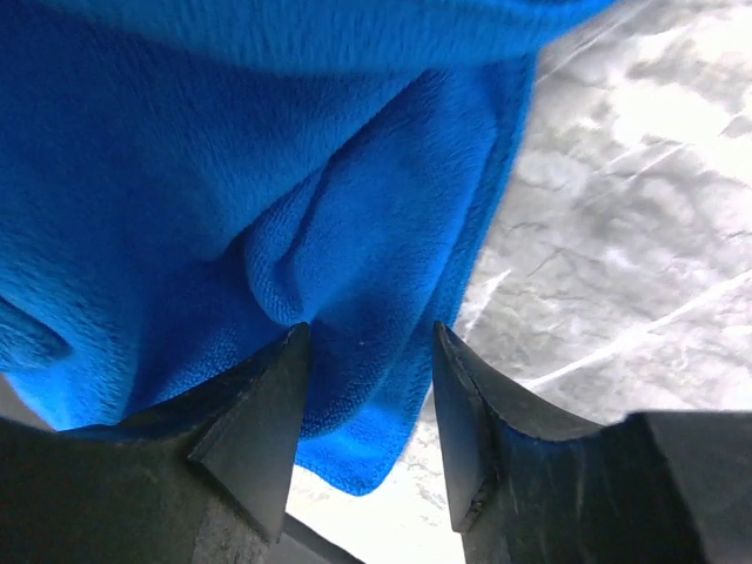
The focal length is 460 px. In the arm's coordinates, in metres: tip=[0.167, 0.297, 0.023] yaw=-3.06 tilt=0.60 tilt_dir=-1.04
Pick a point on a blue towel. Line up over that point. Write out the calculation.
Blue towel: at (230, 170)
Going straight down, the gripper lands at: (368, 337)
Gap right in the image ≈ -0.025 m
Gap up in the image ≈ 0.055 m
Image right, in the arm's axes = (cos(yaw), sin(yaw)) = (cos(-3.06), sin(-3.06)) = (-0.997, -0.082)
Image up, in the arm's axes = (-sin(yaw), cos(yaw)) = (0.082, -0.997)
Move = gap right · image right + gap up · image up = -0.025 · (-0.997, -0.082) + 0.055 · (0.082, -0.997) = (0.029, -0.053) m
New position = tip + move = (0.167, 0.297) + (0.029, -0.053) = (0.196, 0.244) m
Length of the move = √(0.029² + (-0.053)²) = 0.060 m
Lined up before moving (within 0.02 m)? 0.060 ≥ 0.02, so no
